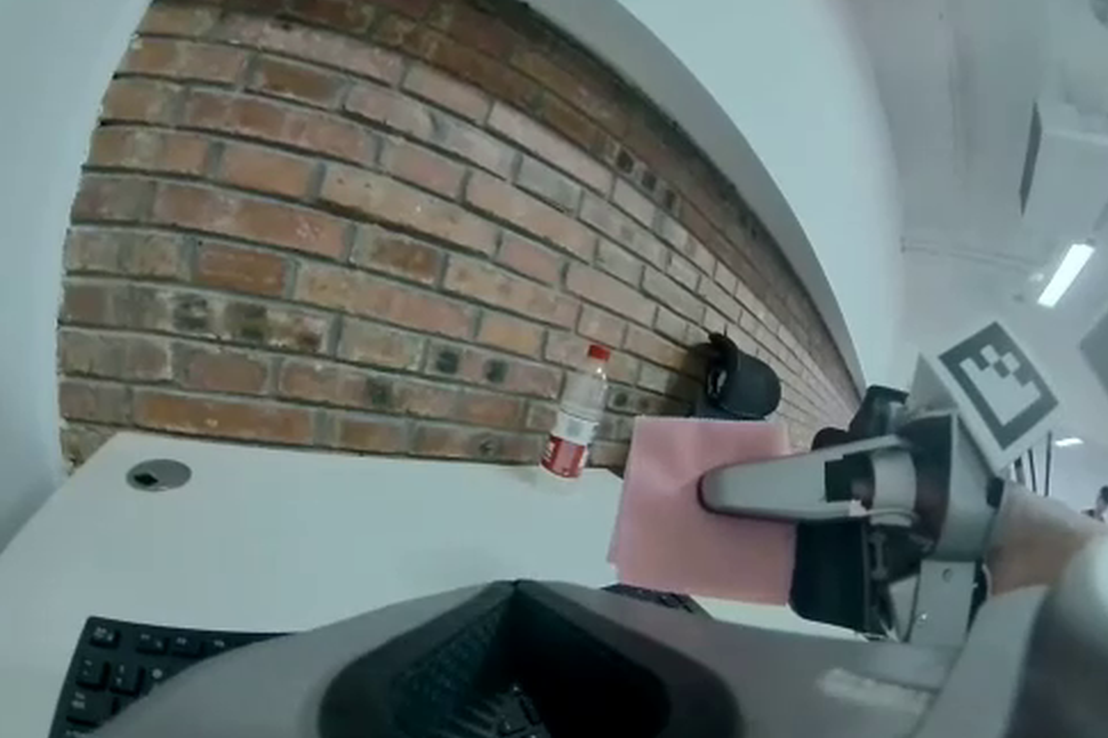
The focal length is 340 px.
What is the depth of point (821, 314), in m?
1.103
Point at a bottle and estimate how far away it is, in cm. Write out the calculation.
Position in the image: (579, 412)
Edge pixels: (559, 473), (602, 345)
Apparent size = sqrt((602 - 559)**2 + (473 - 345)**2) = 135 px
Physical size ~ 19.2 cm
Distance from the camera = focal length * physical size / apparent size = 340 * 19.2 / 135 = 48.4 cm
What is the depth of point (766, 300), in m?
0.863
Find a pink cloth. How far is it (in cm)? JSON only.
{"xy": [670, 547], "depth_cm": 17.3}
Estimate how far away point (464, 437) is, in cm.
52.8
